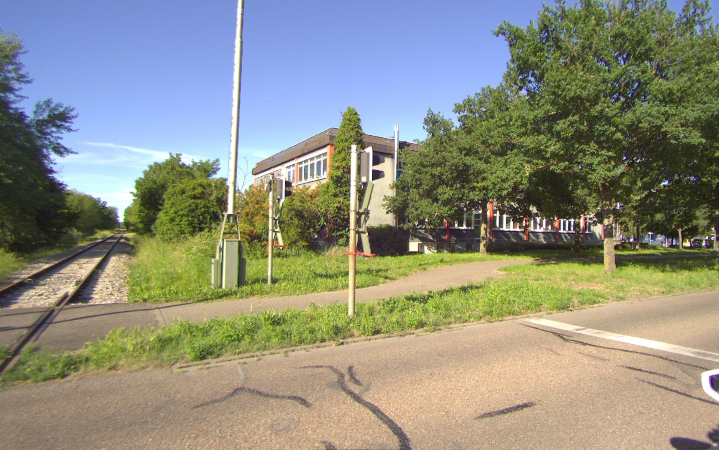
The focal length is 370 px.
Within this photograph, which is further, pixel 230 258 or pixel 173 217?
pixel 173 217

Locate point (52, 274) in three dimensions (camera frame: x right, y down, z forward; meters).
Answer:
(-10.27, 1.48, 12.21)

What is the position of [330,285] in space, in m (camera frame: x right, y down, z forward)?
(-0.88, 1.49, 9.98)

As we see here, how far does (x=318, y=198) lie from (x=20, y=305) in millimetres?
12422

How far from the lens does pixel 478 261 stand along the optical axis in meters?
18.2

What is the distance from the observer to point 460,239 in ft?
113

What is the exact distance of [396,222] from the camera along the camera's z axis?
30433 millimetres

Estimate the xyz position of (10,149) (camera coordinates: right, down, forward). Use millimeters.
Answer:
(-23452, -4978, 24582)

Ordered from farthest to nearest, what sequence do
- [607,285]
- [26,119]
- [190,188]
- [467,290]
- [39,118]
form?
[39,118] → [26,119] → [190,188] → [607,285] → [467,290]

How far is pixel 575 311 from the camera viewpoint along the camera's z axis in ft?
24.6

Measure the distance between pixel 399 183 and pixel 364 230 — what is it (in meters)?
21.2

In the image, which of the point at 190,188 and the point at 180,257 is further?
the point at 190,188

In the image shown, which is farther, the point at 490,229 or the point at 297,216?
the point at 490,229

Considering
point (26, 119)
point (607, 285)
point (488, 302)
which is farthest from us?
point (26, 119)

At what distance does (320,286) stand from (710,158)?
2134 cm

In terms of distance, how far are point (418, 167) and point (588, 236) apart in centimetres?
3763

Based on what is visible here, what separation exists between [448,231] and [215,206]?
20.6m

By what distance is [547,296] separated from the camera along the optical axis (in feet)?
27.1

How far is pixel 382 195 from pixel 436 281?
56.0ft

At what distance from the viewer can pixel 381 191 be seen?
96.5 feet

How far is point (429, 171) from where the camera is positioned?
21.3 metres

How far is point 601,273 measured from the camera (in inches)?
519

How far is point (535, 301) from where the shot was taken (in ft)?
26.1
